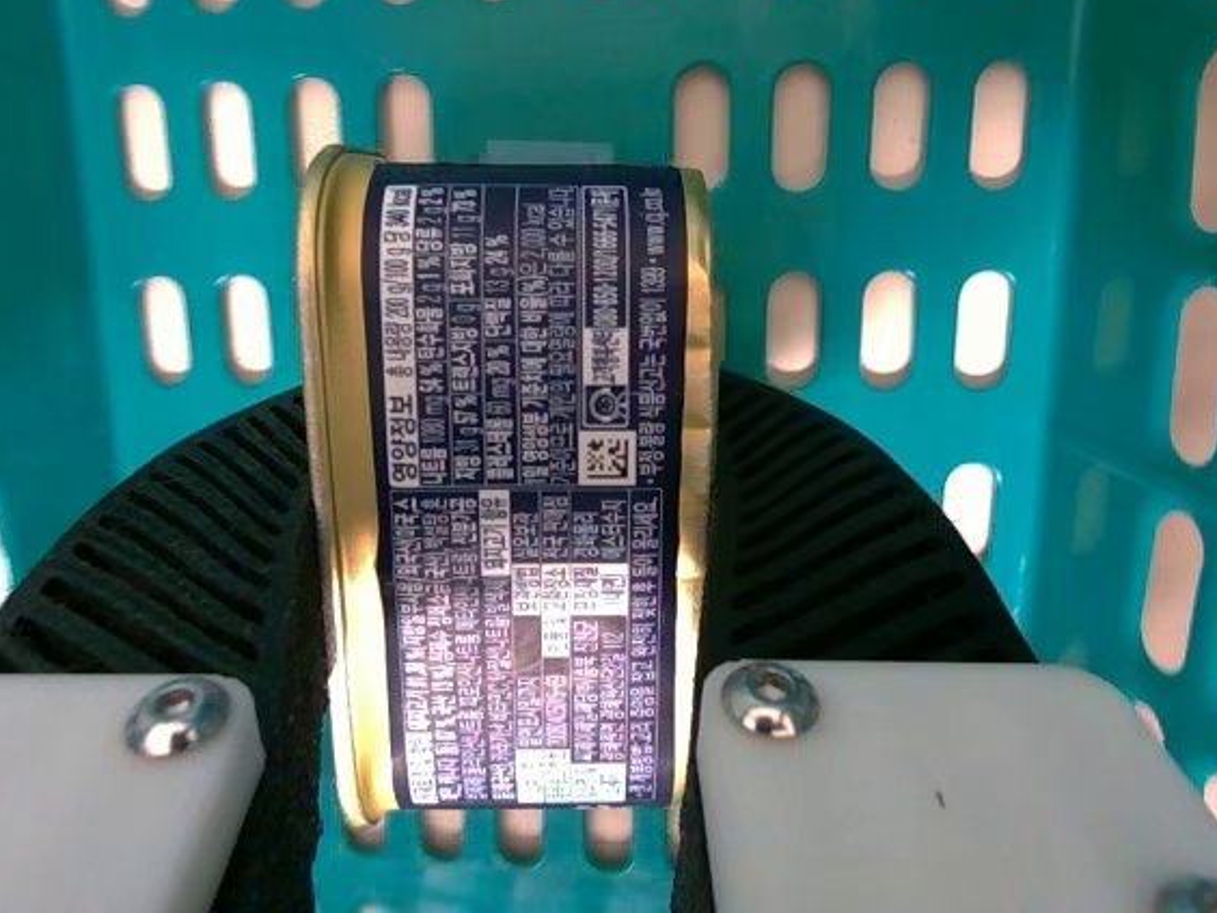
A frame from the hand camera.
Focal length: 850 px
wondering how long the can is
Answer in inches.
Estimated 3.4in.

Ignore everything else; how wide is the can, in inches?
1.9in

What's the range from the camera to the can, in inches?
Estimated at 4.1in.

